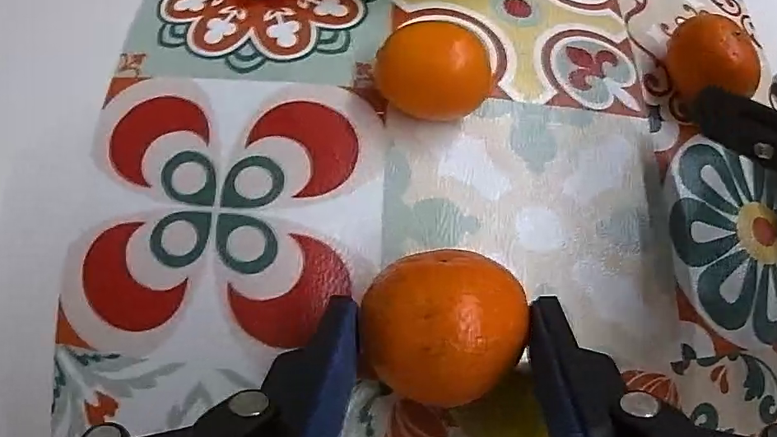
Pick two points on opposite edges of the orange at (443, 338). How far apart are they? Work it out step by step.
Real span ≈ 3.7 cm
Edges: (443, 249), (443, 407)
Span in the image = 407 − 249 = 158 px
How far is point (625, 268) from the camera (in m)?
0.15
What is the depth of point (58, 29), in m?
0.15
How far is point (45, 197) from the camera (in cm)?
12.6
